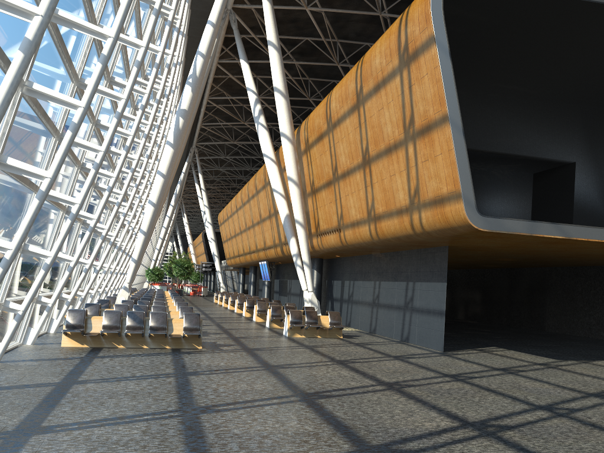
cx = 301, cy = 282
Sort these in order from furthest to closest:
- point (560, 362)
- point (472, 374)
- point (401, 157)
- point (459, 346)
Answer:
point (459, 346) > point (560, 362) > point (401, 157) > point (472, 374)

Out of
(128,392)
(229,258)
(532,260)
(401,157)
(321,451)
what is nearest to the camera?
(321,451)

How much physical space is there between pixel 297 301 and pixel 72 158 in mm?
20041

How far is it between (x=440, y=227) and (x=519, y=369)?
12.4 ft

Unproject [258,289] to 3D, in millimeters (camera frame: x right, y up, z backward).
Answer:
(-3657, -529, -43281)

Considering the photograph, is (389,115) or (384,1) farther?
(384,1)

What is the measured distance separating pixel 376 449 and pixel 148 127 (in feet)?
42.3

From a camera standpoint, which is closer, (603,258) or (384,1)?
(603,258)

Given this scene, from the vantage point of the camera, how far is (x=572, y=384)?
10.4m

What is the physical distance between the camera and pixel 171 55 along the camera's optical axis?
15.6 m

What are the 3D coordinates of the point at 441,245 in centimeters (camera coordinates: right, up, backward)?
(395, 107, -1471)

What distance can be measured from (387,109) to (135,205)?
37.7 ft

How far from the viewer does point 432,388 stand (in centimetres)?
924

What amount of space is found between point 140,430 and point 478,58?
1362 centimetres

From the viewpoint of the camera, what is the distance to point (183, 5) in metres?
15.6

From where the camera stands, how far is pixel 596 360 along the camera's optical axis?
14.7 meters

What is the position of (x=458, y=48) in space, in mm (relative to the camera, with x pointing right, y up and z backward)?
(4193, 6297, -13975)

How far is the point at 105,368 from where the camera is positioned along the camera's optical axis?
964cm

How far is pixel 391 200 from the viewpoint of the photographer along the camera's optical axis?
13.9m

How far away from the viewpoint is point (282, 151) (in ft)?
76.6

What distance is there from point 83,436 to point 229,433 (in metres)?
1.56

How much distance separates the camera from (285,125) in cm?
1997

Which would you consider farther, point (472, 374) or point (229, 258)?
point (229, 258)
